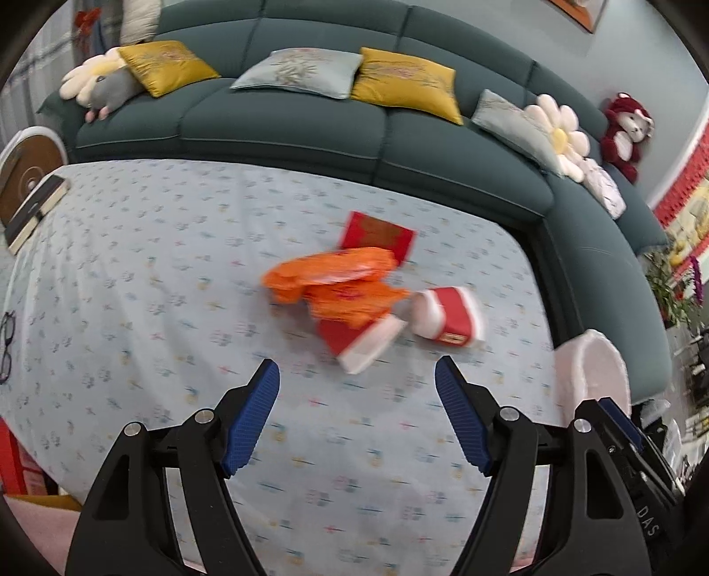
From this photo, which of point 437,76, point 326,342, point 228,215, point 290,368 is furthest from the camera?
point 437,76

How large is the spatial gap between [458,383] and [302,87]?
3.230ft

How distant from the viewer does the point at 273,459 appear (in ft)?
0.69

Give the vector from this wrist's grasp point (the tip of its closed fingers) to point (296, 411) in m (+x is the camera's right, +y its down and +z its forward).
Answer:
(-0.058, 0.085, 0.113)

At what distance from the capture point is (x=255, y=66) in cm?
70.7

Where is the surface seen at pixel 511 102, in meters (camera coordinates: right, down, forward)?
(0.792, -0.943, 0.978)

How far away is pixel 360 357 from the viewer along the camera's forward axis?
25.5 cm

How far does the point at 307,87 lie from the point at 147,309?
33.62 inches

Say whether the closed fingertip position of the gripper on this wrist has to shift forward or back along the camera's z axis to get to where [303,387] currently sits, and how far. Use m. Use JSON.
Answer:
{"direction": "forward", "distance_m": 0.130}

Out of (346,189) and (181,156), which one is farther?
(181,156)

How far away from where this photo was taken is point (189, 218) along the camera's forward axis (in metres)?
0.34

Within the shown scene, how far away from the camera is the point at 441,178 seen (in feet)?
2.61

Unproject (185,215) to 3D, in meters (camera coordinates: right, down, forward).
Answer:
(-0.257, -0.111, 0.345)

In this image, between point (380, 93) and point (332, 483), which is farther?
point (380, 93)

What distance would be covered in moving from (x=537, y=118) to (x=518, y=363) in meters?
1.32

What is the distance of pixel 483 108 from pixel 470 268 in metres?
0.91

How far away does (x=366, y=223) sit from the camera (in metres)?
0.34

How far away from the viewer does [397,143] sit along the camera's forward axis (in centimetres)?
75.4

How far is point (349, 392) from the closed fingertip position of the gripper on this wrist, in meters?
0.15

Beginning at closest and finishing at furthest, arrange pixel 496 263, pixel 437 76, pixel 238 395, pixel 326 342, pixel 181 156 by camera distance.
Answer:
pixel 238 395 → pixel 326 342 → pixel 496 263 → pixel 181 156 → pixel 437 76

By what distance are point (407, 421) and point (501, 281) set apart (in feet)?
0.91

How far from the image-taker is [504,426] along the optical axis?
67 millimetres

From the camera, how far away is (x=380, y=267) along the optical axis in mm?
274

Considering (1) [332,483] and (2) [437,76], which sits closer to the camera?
(1) [332,483]

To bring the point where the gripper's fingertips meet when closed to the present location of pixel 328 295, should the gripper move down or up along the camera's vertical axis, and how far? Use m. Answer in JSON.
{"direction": "up", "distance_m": 0.028}

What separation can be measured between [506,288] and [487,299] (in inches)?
2.17

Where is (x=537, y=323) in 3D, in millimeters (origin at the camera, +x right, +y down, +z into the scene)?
(294, 57, 369)
